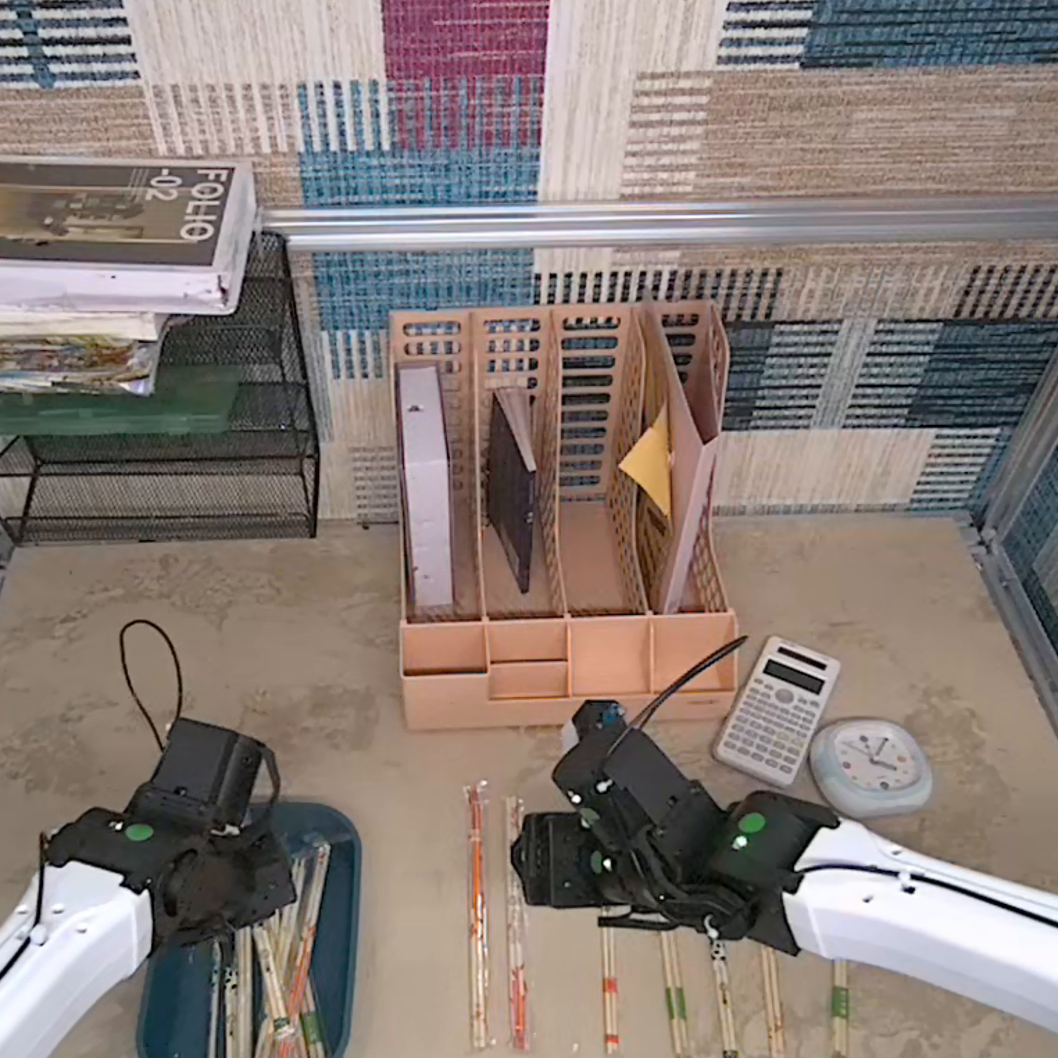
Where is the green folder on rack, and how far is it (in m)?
(170, 407), 0.970 m
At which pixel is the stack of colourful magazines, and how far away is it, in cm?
(128, 363), 81.7 cm
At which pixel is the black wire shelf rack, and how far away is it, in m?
(220, 446), 1.180 m
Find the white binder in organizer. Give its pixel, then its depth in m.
(426, 451), 1.009 m
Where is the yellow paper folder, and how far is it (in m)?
(650, 465), 0.916 m
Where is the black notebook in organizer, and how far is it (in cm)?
(510, 429), 107.3 cm
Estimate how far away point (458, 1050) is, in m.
0.86
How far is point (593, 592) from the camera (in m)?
1.18
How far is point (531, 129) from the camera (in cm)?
91.5
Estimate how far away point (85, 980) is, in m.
0.54
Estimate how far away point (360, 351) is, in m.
1.10
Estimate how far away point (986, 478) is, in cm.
124.0
